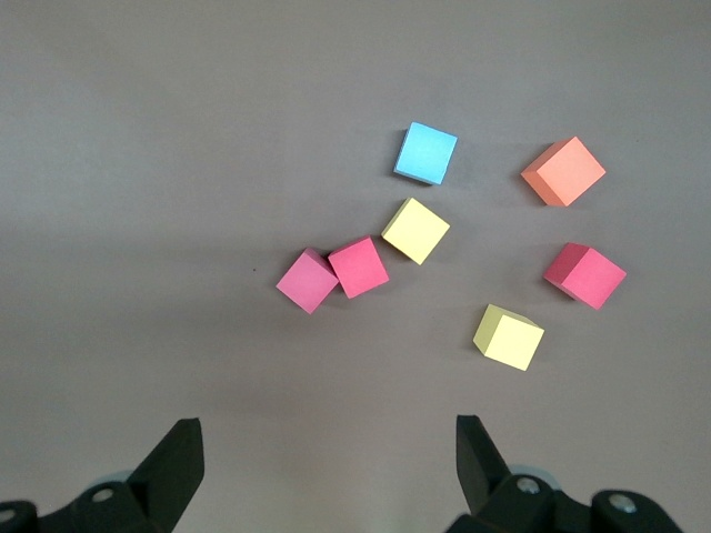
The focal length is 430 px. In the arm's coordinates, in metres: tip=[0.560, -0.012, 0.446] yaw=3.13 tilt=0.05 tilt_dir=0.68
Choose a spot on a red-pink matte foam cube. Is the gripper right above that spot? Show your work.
Red-pink matte foam cube: at (357, 263)
Spot straight below the gripper: (357, 270)
Error right in the image ≈ 0.000 m
Error up in the image ≈ 0.008 m
Image right, in the arm's axes = (cos(yaw), sin(yaw)) = (cos(3.13), sin(3.13)) = (-1.000, 0.012)
Image up, in the arm's axes = (-sin(yaw), cos(yaw)) = (-0.012, -1.000)
Move = error right * image right + error up * image up = 0.000 * (-1.000, 0.012) + 0.008 * (-0.012, -1.000) = (0.000, -0.008) m
New position = tip + move = (0.560, -0.012) + (0.000, -0.008) = (0.560, -0.020) m
Length of the move = sqrt(0.000^2 + (-0.008)^2) = 0.008 m
Lined up (within 0.02 m)? 0.008 < 0.02, so yes
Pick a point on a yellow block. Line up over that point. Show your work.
Yellow block: at (416, 230)
Spot straight below the gripper: (357, 270)
Error right in the image ≈ 0.074 m
Error up in the image ≈ 0.050 m
Image right, in the arm's axes = (cos(yaw), sin(yaw)) = (cos(3.13), sin(3.13)) = (-1.000, 0.012)
Image up, in the arm's axes = (-sin(yaw), cos(yaw)) = (-0.012, -1.000)
Move = error right * image right + error up * image up = 0.074 * (-1.000, 0.012) + 0.050 * (-0.012, -1.000) = (-0.075, -0.049) m
New position = tip + move = (0.560, -0.012) + (-0.075, -0.049) = (0.485, -0.061) m
Length of the move = sqrt((-0.075)^2 + (-0.049)^2) = 0.090 m
Lined up to begin with (within 0.02 m)? 0.090 >= 0.02, so no
